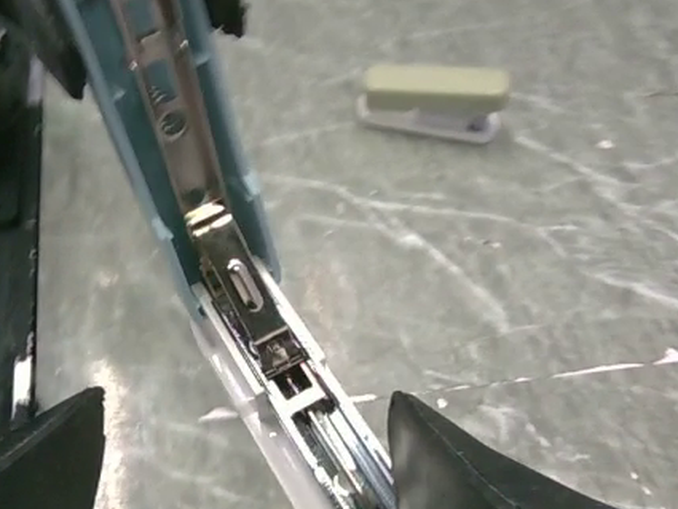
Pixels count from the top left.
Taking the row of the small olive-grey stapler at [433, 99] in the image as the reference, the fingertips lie below it.
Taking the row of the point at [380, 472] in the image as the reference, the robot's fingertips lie above it.
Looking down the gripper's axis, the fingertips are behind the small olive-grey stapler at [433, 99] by 337 millimeters.
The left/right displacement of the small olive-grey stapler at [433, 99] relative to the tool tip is 123 millimeters right.
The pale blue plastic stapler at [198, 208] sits 55 millimeters from the gripper's fingertips.
